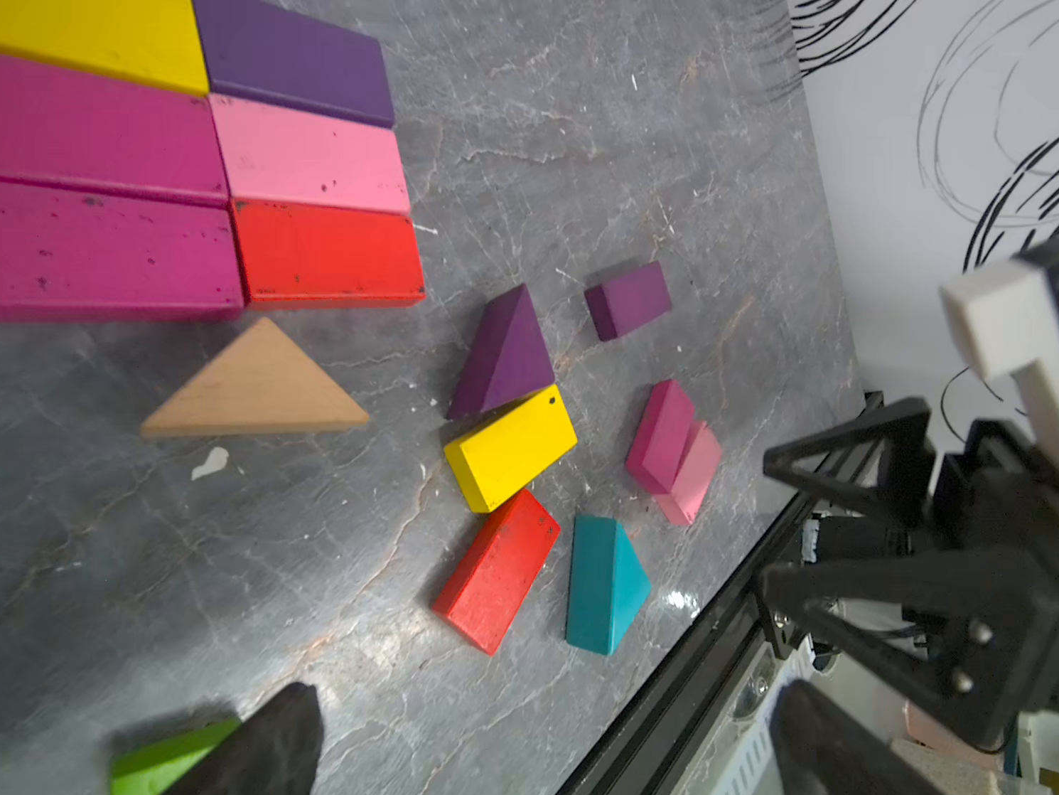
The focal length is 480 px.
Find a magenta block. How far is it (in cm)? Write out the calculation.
Pixel: (33, 253)
Edge pixels: (68, 321), (84, 192)
Size in pixels = sqrt((84 - 68)^2 + (321 - 192)^2) = 130 px
Actual size ≈ 3.1 cm
Distance = focal length * actual size / size in pixels = 480 * 3.1 / 130 = 11.4 cm
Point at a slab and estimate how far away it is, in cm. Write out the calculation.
Pixel: (5, 116)
Edge pixels: (46, 185), (68, 69)
Size in pixels = sqrt((68 - 46)^2 + (185 - 69)^2) = 118 px
Actual size ≈ 3.0 cm
Distance = focal length * actual size / size in pixels = 480 * 3.0 / 118 = 12.2 cm
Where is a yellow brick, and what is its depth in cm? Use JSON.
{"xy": [498, 457], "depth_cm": 20.1}
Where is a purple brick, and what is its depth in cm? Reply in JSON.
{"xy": [289, 60], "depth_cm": 15.8}
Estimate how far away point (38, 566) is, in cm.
12.2
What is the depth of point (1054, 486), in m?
0.17
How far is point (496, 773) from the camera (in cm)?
20.6
